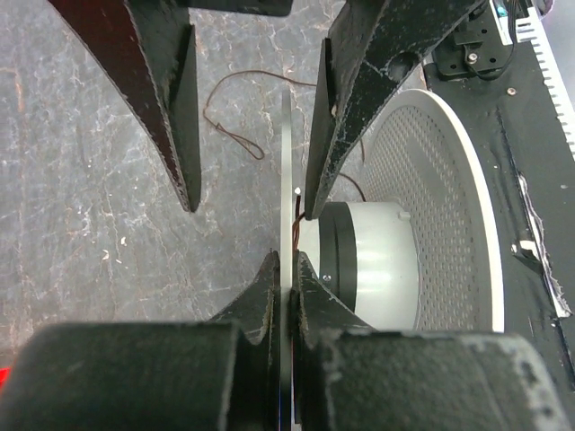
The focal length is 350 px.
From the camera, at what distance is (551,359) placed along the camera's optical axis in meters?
0.28

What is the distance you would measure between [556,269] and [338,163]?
28.4cm

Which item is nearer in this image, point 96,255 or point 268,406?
point 268,406

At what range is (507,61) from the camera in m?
0.36

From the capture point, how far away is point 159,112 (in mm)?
102

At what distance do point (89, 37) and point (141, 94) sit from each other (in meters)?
0.02

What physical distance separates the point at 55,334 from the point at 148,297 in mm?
363

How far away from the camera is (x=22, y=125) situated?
0.48 m

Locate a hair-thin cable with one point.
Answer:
(239, 139)

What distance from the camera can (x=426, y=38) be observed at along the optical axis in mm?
82

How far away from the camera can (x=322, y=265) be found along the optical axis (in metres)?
0.16

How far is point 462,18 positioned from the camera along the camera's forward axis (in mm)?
77

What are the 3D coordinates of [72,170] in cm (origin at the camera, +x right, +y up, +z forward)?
(-27.7, 5.8, 43.8)

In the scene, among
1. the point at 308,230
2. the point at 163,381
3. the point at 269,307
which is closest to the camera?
the point at 163,381

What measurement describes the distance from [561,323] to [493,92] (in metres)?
0.23

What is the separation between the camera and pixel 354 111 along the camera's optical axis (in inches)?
4.10

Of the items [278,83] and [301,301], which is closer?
[301,301]

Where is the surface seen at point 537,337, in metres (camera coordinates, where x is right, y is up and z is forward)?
(0.205, -0.101, 0.291)
